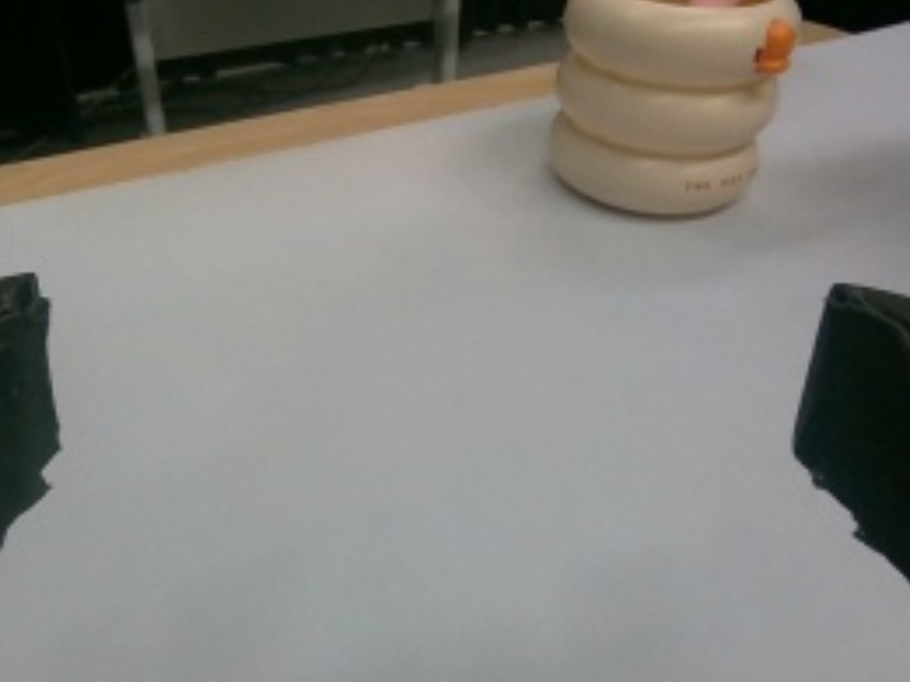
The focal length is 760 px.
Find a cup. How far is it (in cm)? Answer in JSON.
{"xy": [670, 68], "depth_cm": 32.3}
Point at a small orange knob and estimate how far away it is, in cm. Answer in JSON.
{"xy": [771, 57], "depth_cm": 31.6}
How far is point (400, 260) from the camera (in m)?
0.341
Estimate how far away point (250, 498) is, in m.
0.235
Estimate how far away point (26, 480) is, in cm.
8.0
